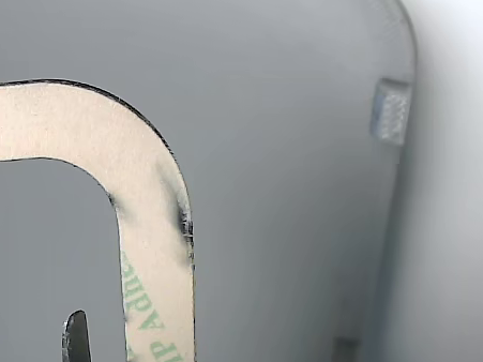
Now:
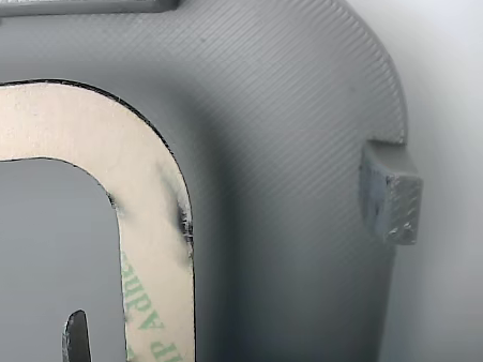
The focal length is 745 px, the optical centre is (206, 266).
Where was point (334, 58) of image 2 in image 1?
[366, 15]
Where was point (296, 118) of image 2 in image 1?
[335, 55]
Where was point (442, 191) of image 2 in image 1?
[458, 147]
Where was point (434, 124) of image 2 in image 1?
[455, 92]
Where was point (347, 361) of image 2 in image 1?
[357, 249]
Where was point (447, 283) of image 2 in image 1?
[456, 225]
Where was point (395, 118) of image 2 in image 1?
[407, 63]
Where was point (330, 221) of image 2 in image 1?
[353, 134]
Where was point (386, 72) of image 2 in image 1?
[403, 29]
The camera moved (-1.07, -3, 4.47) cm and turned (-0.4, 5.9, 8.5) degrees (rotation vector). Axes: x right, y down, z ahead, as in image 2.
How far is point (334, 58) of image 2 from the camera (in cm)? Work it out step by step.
Same point in image 1: (366, 15)
Lens distortion: too large to triangulate
Depth: about 12.7 cm
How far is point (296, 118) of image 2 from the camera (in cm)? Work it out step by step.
Same point in image 1: (335, 55)
Lens distortion: too large to triangulate
Depth: about 13.3 cm
